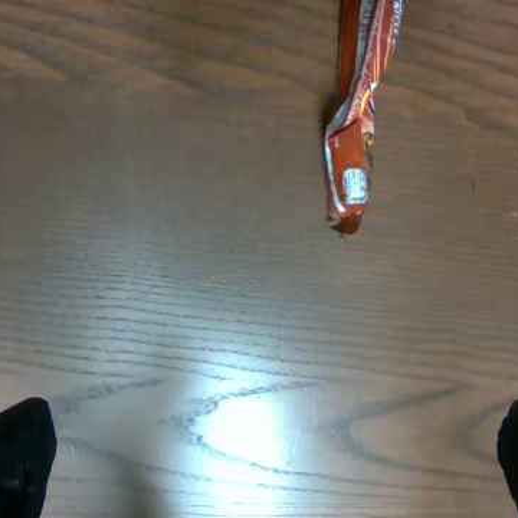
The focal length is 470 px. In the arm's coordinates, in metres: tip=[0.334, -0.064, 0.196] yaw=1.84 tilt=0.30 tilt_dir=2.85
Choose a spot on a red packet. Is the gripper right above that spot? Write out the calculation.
Red packet: at (353, 156)
Where the gripper would land: (221, 248)
Offset right in the picture ~ 0.070 m
Offset up in the picture ~ 0.057 m
Picture right, in the arm's axes = (cos(yaw), sin(yaw)) = (cos(1.84), sin(1.84)) = (-0.266, 0.964)
Picture up, in the arm's axes = (-sin(yaw), cos(yaw)) = (-0.964, -0.266)
Move = offset right * picture right + offset up * picture up = 0.070 * (-0.266, 0.964) + 0.057 * (-0.964, -0.266) = (-0.074, 0.052) m
New position = tip + move = (0.334, -0.064) + (-0.074, 0.052) = (0.260, -0.012) m
Distance to move = sqrt((-0.074)**2 + 0.052**2) = 0.090 m
Lined up (within 0.02 m)? 0.090 >= 0.02, so no
